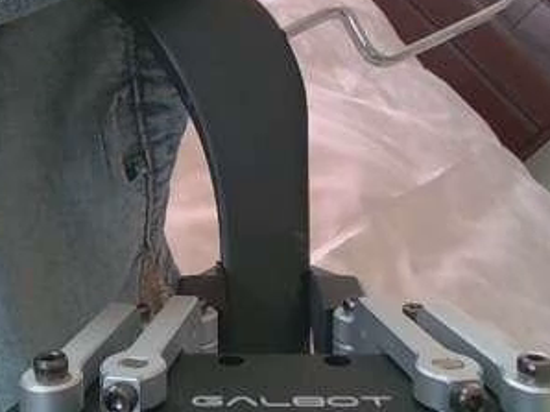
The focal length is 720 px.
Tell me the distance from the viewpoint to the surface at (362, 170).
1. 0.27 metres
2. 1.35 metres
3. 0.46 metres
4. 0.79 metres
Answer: 4. 0.79 metres
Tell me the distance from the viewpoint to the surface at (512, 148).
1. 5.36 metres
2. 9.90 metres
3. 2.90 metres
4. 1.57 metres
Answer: 3. 2.90 metres
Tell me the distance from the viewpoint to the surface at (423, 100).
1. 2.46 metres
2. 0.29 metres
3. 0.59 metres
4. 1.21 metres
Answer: 4. 1.21 metres
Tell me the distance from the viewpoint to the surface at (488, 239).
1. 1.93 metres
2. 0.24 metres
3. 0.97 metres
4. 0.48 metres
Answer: 3. 0.97 metres
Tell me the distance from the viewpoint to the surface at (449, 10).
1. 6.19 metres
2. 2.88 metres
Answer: 2. 2.88 metres
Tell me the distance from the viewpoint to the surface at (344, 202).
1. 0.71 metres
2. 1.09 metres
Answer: 1. 0.71 metres
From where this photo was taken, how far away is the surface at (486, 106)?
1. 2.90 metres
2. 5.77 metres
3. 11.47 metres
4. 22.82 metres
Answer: 1. 2.90 metres
